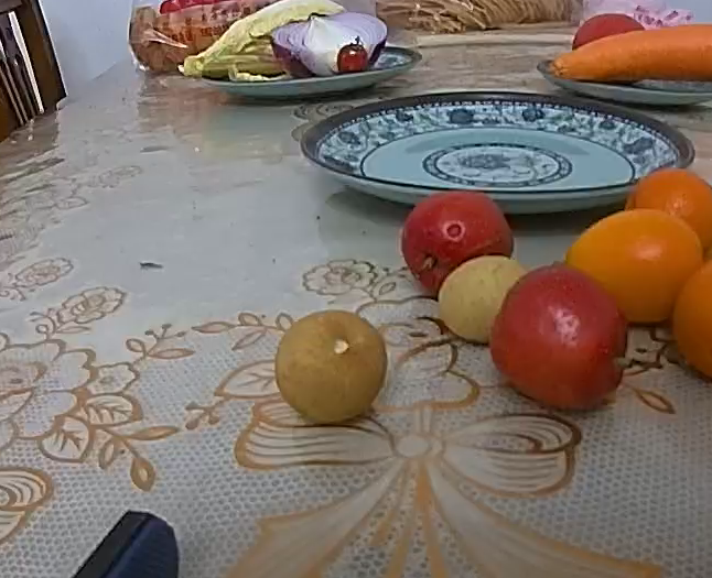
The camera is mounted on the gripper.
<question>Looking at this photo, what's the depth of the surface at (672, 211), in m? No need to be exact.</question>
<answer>Somewhere near 0.18m.</answer>
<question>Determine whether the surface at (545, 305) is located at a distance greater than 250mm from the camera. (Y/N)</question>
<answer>N</answer>
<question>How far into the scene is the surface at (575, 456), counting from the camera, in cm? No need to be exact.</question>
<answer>Roughly 13cm.</answer>
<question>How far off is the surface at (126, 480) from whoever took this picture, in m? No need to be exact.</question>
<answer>Roughly 0.14m.</answer>
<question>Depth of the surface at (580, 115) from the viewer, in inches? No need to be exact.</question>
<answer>Around 13in.</answer>
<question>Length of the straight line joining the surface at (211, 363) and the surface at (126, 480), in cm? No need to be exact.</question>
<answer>I'd say 5cm.</answer>
